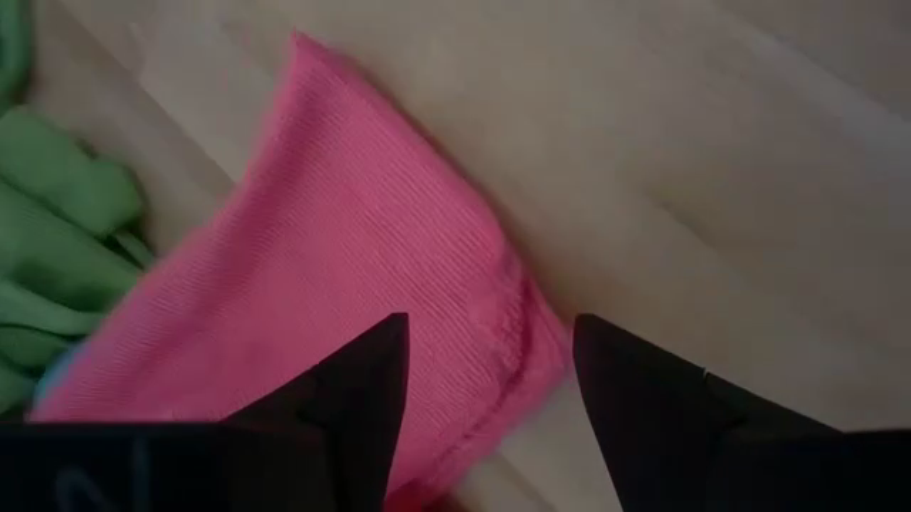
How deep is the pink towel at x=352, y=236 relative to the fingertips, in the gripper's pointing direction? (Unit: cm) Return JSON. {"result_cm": 5.9}
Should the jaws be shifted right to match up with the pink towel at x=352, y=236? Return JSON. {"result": false}
